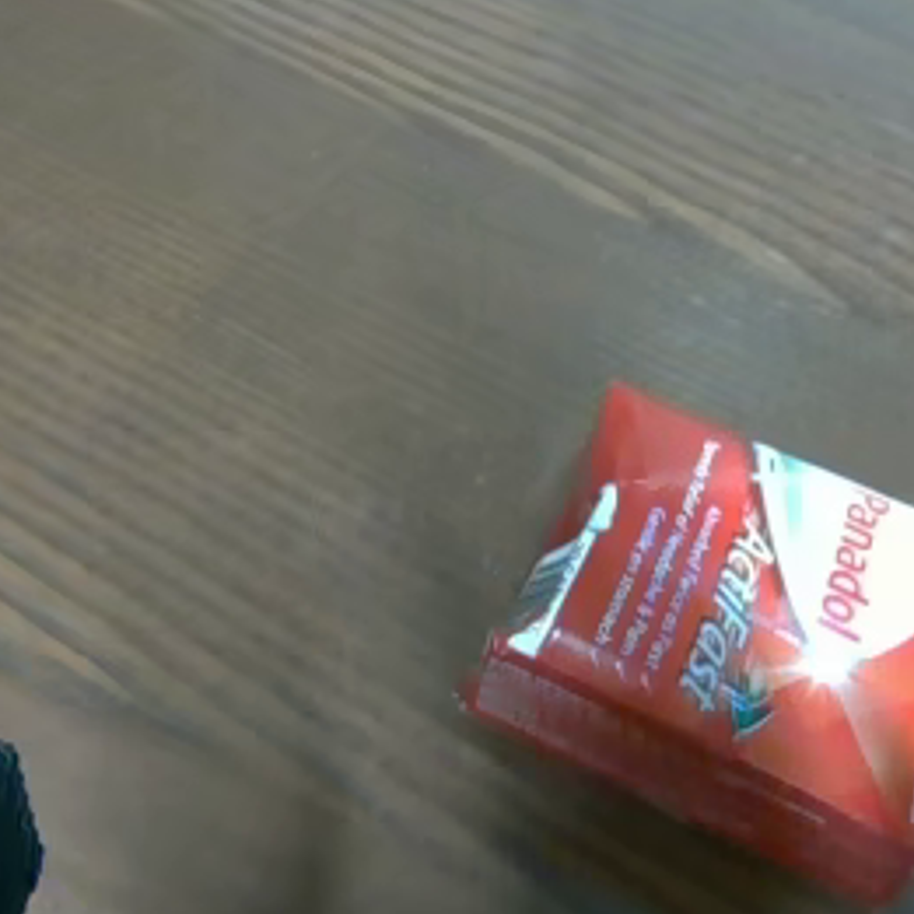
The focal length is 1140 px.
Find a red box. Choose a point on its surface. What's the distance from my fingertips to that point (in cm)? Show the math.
Where the fingertips would meet: at (533, 792), depth ≈ 9.5 cm
Red box: at (726, 646), depth ≈ 20.3 cm
Ahead = object depth − fingertip depth = 20.3 − 9.5 = 10.8 cm
Right of the fingertips ≈ 3.3 cm
Down from the fingertips ≈ 1.2 cm
Total distance = √(ahead² + right² + down²) = √(10.8² + 3.3² + 1.2²) = 11.4 cm
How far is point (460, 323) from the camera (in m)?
0.287
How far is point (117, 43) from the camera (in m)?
0.335
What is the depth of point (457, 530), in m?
0.249
